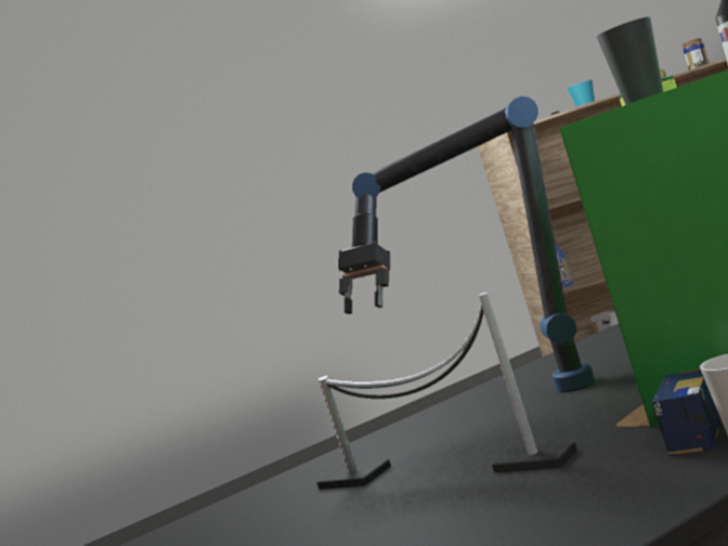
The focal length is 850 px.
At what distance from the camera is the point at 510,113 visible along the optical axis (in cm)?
155.7

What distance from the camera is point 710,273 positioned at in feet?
3.84

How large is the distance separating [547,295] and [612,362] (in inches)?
9.50

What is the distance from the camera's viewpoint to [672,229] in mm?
1180

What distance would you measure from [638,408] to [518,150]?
0.53m

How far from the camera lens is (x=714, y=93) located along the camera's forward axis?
112.5 centimetres

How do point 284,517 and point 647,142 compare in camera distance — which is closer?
point 647,142

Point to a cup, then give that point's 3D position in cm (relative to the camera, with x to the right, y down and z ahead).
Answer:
(633, 59), at (38.8, -30.9, 121.4)

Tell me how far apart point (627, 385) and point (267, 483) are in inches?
27.62

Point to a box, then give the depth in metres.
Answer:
[687,413], 1.095 metres

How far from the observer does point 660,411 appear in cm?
111.1

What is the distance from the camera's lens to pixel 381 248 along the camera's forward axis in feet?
5.35

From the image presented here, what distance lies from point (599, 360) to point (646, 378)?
1.739ft

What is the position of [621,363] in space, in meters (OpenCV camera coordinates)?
(0.512, 0.180, 1.676)

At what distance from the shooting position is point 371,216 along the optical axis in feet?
5.46

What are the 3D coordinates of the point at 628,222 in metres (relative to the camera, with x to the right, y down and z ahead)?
(0.379, -0.072, 1.204)

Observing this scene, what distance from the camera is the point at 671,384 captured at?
3.816 ft
